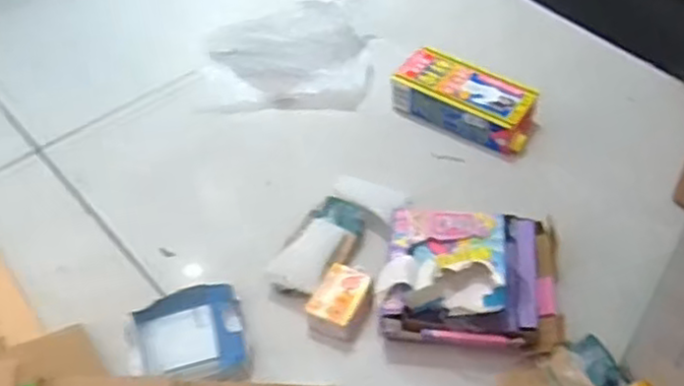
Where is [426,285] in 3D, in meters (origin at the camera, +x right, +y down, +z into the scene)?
(0.096, 0.099, 0.772)

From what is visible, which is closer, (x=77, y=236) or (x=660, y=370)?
(x=660, y=370)

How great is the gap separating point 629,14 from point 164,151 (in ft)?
3.151

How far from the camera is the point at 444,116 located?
1.004 m

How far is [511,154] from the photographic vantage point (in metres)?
0.980

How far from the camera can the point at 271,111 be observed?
1093mm

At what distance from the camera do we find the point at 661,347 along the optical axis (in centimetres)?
66.6

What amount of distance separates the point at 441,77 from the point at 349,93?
0.509 ft

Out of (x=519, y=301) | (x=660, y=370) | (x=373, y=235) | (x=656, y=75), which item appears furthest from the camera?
(x=656, y=75)

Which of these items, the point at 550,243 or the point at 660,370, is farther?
the point at 550,243

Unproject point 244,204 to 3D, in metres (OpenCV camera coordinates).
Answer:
(-0.128, 0.013, 0.999)

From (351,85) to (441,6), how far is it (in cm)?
23.5

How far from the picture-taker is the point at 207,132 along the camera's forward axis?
1074 millimetres

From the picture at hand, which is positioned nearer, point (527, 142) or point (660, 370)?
point (660, 370)

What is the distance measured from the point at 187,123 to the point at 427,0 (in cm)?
44.6

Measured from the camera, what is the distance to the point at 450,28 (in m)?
1.190

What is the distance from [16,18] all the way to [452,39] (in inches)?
28.09

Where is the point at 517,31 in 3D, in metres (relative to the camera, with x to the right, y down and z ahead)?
(0.304, -0.280, 1.174)

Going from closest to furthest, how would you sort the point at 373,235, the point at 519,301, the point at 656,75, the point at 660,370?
the point at 660,370 < the point at 519,301 < the point at 373,235 < the point at 656,75

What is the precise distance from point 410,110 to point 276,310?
1.217 feet

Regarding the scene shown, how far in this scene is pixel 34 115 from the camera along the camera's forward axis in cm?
111.6

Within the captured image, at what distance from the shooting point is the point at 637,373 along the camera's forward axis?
28.71 inches

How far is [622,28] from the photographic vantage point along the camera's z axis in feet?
4.669
